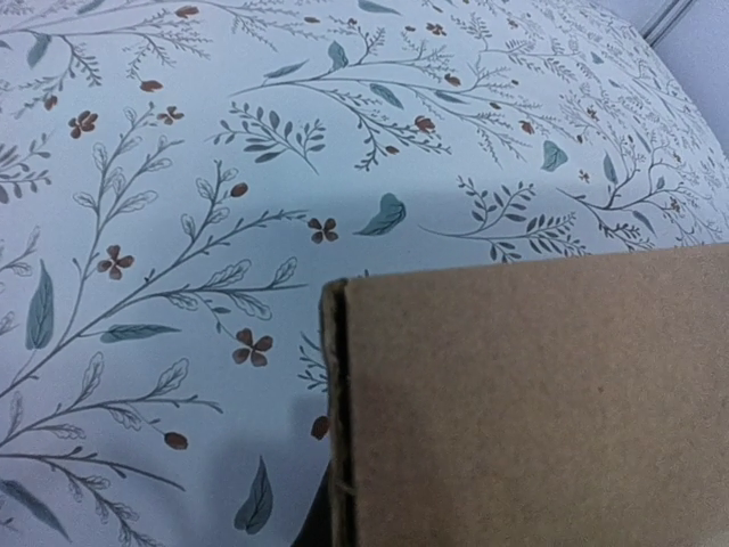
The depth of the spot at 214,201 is 14.7 cm.
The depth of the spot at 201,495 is 10.5 cm.
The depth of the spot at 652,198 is 24.1 cm.
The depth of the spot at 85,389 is 10.7 cm.
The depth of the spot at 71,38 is 16.2 cm.
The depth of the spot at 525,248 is 18.0 cm.
